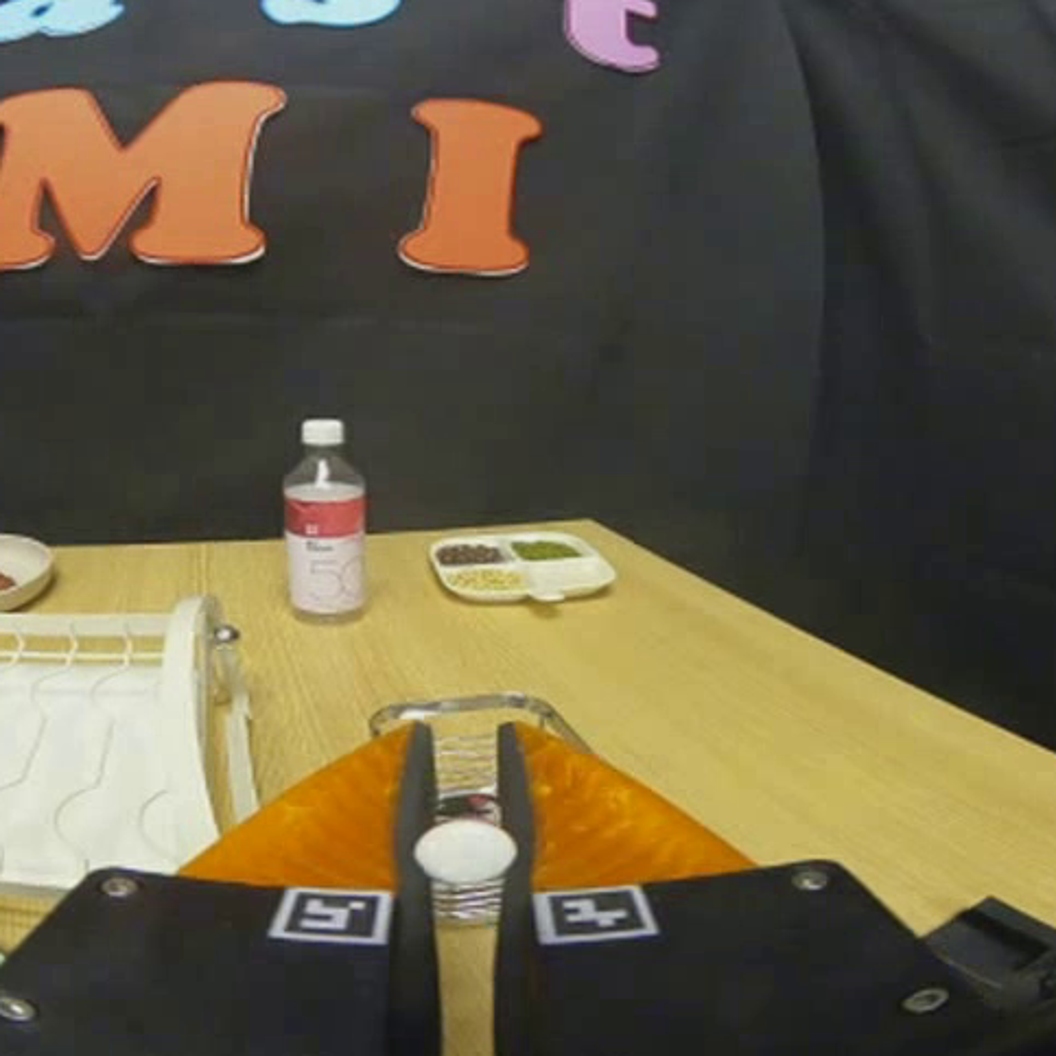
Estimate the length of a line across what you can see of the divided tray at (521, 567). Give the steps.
Real size ≈ 16.6 cm
Edges: (433, 566), (613, 566)
Size in pixels = 613 - 433 = 180 px
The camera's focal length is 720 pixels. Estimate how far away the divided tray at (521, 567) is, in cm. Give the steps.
Distance = focal length × real size / size in pixels = 720 × 16.6 / 180 = 66.4 cm
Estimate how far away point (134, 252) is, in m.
0.683
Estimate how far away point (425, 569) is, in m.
0.693
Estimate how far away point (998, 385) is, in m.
0.674
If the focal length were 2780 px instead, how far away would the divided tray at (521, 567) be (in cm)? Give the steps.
Distance = focal length × real size / size in pixels = 2780 × 16.6 / 180 = 256.4 cm
